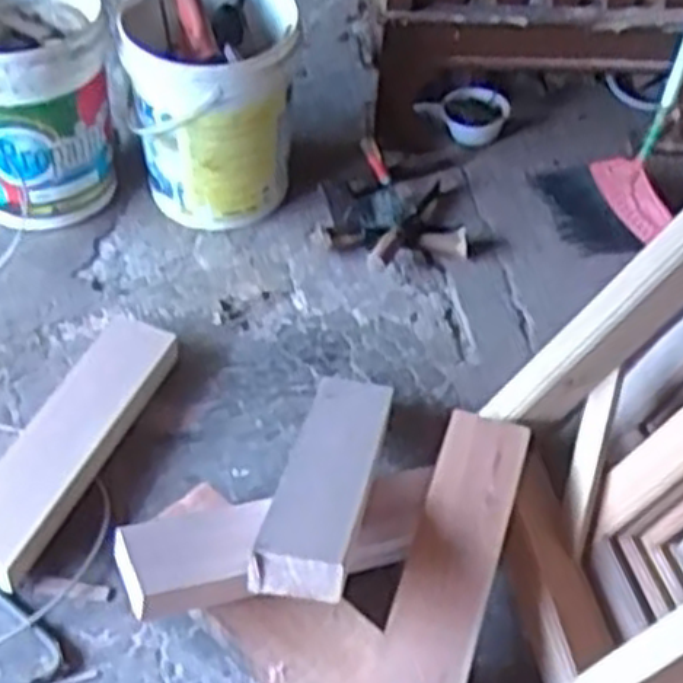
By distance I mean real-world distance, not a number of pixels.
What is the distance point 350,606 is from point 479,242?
819mm

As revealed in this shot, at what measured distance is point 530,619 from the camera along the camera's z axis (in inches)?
54.32

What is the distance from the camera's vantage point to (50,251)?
6.072ft

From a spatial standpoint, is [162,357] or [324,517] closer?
[324,517]

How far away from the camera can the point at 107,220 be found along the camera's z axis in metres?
1.923

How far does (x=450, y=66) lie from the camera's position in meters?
2.055

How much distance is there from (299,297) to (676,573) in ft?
2.548

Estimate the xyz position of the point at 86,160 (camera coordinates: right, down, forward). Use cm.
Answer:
(-44.0, -31.0, 180.6)

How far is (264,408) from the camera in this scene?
170.6 cm

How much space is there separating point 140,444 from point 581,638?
2.377 feet

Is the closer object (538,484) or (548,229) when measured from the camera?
(538,484)

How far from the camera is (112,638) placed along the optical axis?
1.407 metres

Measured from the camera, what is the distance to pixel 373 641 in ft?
4.435

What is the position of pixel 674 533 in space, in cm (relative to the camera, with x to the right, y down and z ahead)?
(46.7, 27.0, 145.4)

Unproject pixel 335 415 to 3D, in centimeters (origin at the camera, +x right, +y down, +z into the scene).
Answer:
(-0.9, 11.1, 154.1)

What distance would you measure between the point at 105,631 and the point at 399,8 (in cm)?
126.4

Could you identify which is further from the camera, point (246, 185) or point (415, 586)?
point (246, 185)

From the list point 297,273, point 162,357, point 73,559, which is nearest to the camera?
point 73,559

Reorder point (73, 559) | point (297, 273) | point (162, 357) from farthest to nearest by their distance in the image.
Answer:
point (297, 273) → point (162, 357) → point (73, 559)

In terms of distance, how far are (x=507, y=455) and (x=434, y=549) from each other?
0.186 meters

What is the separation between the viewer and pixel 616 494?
1466 millimetres

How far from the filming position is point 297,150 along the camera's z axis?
6.826 ft

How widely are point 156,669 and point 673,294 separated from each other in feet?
2.799
